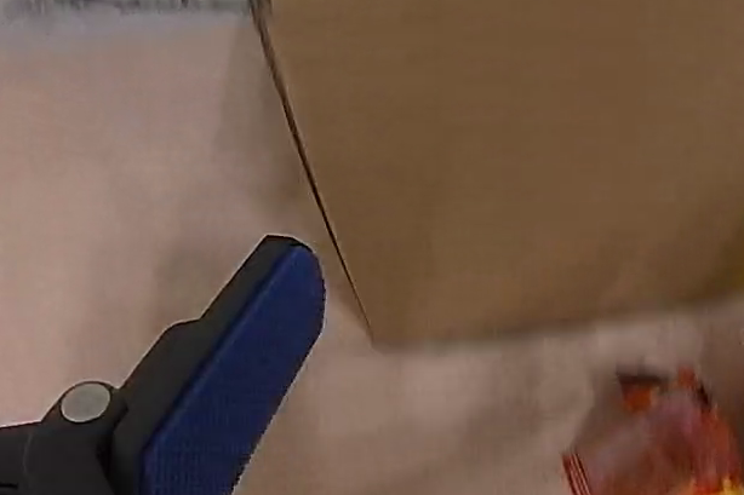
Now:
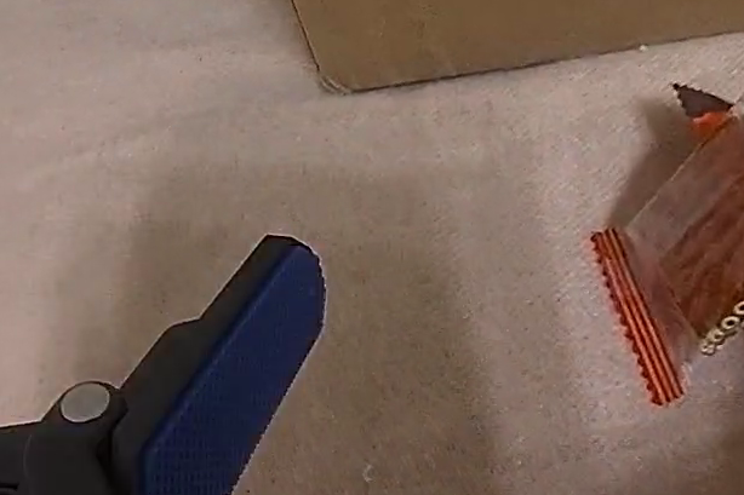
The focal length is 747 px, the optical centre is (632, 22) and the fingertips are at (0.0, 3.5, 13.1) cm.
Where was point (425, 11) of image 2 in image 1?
[449, 296]
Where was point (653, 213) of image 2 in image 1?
[601, 451]
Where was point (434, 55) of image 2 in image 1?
[454, 330]
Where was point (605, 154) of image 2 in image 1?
[571, 404]
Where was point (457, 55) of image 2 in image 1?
[471, 325]
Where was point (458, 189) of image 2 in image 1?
[468, 421]
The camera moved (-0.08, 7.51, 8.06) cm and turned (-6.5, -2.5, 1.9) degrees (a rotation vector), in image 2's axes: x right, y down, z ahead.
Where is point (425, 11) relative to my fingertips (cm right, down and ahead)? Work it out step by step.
Match in image 1: (449, 296)
Lens distortion: too large to triangulate
Estimated depth ≈ 16.9 cm
Right of the camera = (x − centre x) × depth / focal length = (425 − 632) × 16.9 / 747 = -4.7 cm
Down from the camera = (y − centre y) × depth / focal length = (11 − 22) × 16.9 / 747 = -0.2 cm
From the fingertips = (right, down, depth) − fingertips = (-4.7, -0.2, 16.9) − (0.0, 3.5, 13.1) = (-4.7, -3.7, 3.8) cm
If I closed now, would that point be between the fingertips? no
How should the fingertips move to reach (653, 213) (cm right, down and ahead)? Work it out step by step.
Match in image 1: (601, 451)
Lens distortion: too large to triangulate
Estimated depth ≈ 14.1 cm
Right of the camera = (x − centre x) × depth / focal length = (653 − 632) × 14.1 / 747 = 0.4 cm
Down from the camera = (y − centre y) × depth / focal length = (213 − 22) × 14.1 / 747 = 3.6 cm
From the fingertips = (right, down, depth) − fingertips = (0.4, 3.6, 14.1) − (0.0, 3.5, 13.1) = (0.4, 0.1, 1.0) cm
If I closed now, would that point be between the fingertips? maybe
